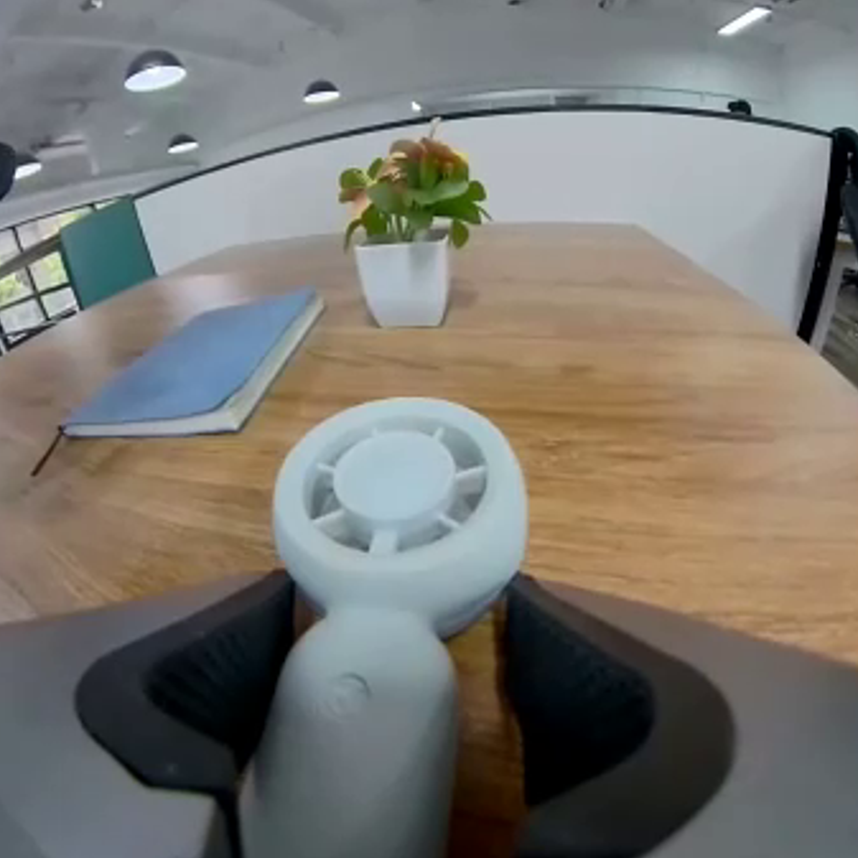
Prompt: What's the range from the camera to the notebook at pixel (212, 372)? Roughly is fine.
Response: Its depth is about 24 cm.

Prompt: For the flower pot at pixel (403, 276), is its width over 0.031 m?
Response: yes

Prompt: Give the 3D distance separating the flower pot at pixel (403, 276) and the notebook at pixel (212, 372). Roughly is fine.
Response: Roughly 15 cm in a straight line.

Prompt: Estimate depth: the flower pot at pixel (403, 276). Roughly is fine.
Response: Somewhere near 28 cm.

